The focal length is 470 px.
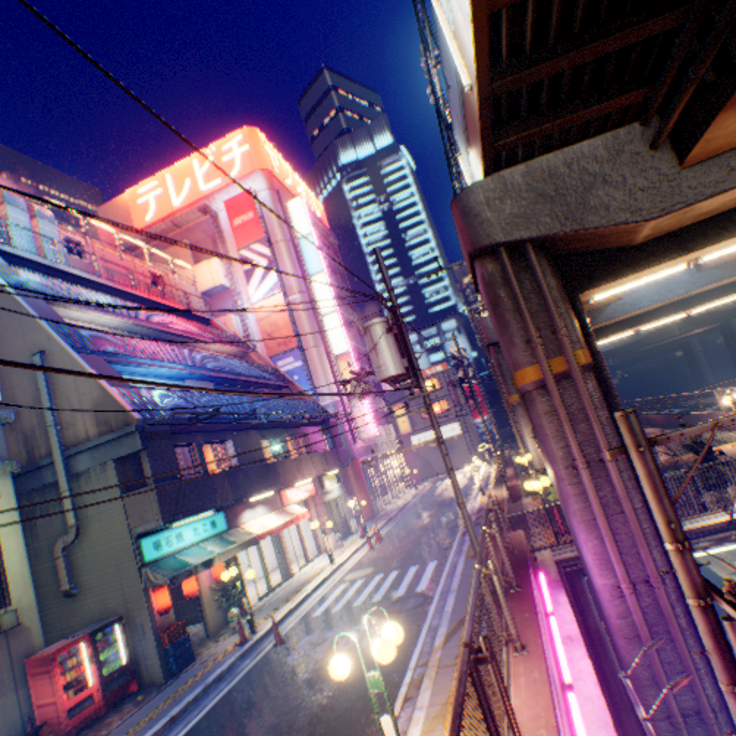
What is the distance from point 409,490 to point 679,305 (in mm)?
29742

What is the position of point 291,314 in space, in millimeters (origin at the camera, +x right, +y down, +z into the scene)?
(-5914, -4021, 36121)

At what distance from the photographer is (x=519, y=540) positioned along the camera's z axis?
12.2 metres

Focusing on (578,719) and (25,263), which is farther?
(25,263)

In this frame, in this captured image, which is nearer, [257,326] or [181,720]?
[181,720]

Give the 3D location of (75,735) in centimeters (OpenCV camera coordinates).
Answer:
(-719, 903, 1107)

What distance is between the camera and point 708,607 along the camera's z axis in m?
4.44

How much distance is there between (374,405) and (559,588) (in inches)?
1363

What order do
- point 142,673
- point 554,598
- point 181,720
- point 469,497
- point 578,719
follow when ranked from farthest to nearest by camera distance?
point 469,497 → point 142,673 → point 181,720 → point 554,598 → point 578,719

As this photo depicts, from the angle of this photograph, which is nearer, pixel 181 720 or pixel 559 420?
pixel 559 420

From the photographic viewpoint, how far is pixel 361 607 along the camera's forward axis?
14.7 metres

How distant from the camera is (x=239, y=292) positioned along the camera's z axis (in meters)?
38.1

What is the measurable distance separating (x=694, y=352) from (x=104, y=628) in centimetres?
8892

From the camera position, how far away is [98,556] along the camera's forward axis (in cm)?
1389

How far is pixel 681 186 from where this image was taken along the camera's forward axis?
938cm

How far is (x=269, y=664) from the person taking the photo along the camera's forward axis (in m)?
12.3

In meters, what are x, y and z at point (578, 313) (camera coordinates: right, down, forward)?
(4.87, -1.25, 10.98)

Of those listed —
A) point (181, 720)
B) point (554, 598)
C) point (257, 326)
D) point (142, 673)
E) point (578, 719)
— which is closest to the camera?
point (578, 719)

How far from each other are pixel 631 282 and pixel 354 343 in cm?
3494

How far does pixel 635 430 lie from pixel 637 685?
7855 millimetres

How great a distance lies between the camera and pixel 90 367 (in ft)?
48.8

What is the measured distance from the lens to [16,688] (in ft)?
36.1

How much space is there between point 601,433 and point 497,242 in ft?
14.9
